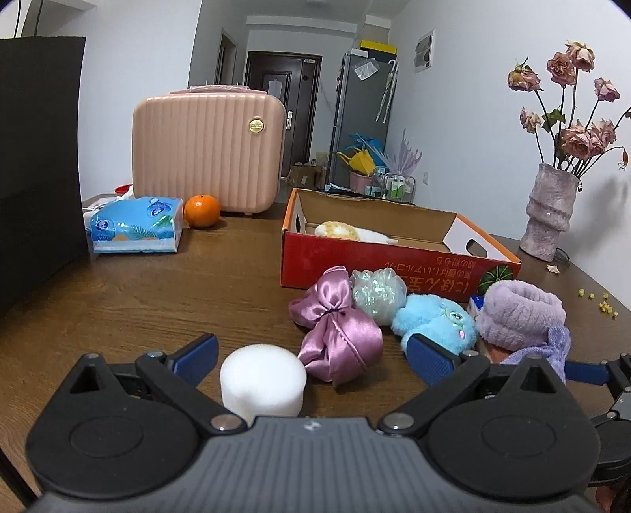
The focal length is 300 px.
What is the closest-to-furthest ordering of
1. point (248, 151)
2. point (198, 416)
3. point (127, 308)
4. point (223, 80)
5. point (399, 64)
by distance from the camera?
point (198, 416), point (127, 308), point (248, 151), point (399, 64), point (223, 80)

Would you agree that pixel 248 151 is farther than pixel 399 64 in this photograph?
No

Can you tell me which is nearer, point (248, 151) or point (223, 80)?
point (248, 151)

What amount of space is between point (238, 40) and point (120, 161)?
241.5 centimetres

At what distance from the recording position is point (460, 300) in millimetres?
356

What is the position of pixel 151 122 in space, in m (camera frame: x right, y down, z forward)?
(-0.301, -0.262, 0.440)

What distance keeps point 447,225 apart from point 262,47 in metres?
4.601

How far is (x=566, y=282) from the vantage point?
0.482 metres

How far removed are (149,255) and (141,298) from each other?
108mm

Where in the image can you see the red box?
(379, 264)

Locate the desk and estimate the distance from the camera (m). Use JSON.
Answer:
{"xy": [158, 292], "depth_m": 0.297}

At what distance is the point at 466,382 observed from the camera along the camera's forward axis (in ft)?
0.245

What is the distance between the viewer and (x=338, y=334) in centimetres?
21.4

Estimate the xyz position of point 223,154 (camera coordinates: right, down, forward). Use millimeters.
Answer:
(-163, -197, 485)

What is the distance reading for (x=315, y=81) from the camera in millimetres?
3955

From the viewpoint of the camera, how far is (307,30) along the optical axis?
3479 millimetres

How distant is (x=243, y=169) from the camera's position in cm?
50.2

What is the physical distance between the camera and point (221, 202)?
527 millimetres

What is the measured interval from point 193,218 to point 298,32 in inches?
181.86
